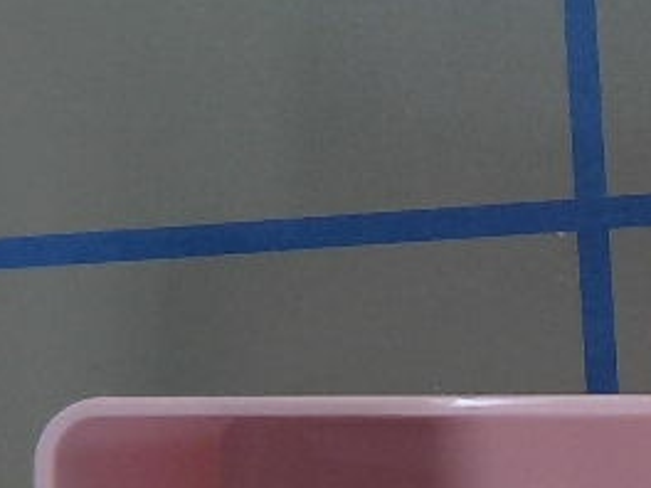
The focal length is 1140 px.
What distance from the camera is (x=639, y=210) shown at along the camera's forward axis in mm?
349

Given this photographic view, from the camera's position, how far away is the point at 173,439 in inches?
13.22

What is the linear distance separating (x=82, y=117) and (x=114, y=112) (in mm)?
11

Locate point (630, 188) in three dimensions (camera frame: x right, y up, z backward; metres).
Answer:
(0.095, 0.018, -0.350)

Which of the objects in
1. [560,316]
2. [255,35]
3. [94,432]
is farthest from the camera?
[255,35]

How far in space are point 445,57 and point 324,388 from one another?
0.112m

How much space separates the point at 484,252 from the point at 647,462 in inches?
3.26

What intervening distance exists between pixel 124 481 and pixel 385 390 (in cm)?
9.1

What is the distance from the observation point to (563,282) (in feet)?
1.156

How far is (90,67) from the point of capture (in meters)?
0.389

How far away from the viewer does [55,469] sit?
0.272 metres

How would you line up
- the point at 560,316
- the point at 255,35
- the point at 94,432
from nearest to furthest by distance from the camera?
the point at 94,432
the point at 560,316
the point at 255,35

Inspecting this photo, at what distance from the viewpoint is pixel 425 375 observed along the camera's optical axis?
14.17 inches

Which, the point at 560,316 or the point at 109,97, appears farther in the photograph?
the point at 109,97

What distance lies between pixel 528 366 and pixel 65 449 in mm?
146

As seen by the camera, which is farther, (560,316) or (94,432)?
(560,316)

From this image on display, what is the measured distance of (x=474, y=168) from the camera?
1.183 feet

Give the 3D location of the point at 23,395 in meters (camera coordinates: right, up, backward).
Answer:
(-0.096, -0.049, -0.387)

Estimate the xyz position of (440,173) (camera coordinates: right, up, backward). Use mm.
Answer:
(36, 22, -363)

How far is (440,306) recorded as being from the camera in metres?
0.360

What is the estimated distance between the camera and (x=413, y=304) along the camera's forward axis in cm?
36.2

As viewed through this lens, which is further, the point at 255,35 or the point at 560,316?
the point at 255,35

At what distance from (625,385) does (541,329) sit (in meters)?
0.032
